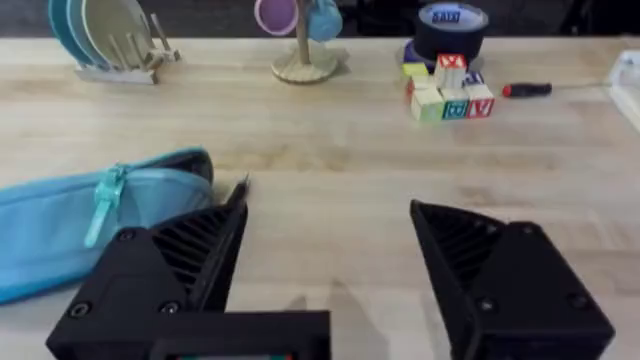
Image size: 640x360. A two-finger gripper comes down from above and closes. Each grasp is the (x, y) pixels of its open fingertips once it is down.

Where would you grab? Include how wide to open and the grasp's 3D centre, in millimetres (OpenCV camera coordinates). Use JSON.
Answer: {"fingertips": [[496, 95], [555, 92]], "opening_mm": 79, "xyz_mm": [268, -108, 487]}

